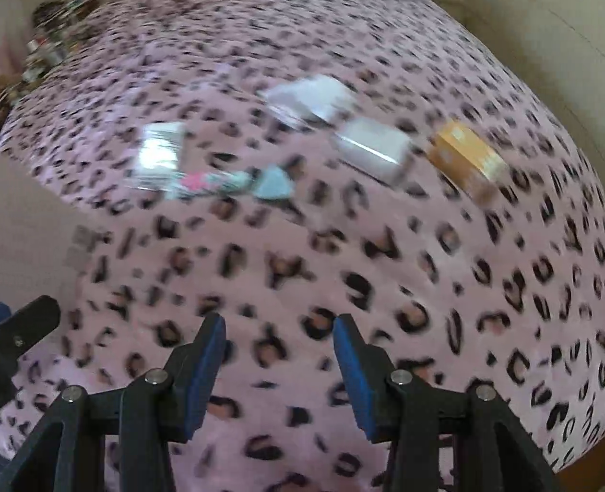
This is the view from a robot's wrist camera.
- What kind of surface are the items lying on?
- They are lying on a pinkish cloth with a dark leopard-spot print.
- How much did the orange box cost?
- I can't tell its price from the photo.
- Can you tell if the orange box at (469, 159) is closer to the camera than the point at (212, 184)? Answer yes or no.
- yes
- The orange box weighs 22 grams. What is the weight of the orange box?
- The orange box weighs 22 grams.
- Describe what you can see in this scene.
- Several small items, including an orange box, a whitish block-like object and a crumpled white item, are spread out on a pink leopard-print cloth. A pink and teal object and a shiny silvery one lie to the left of them. Two dark gripper fingers with blue inner pads reach in from the bottom.
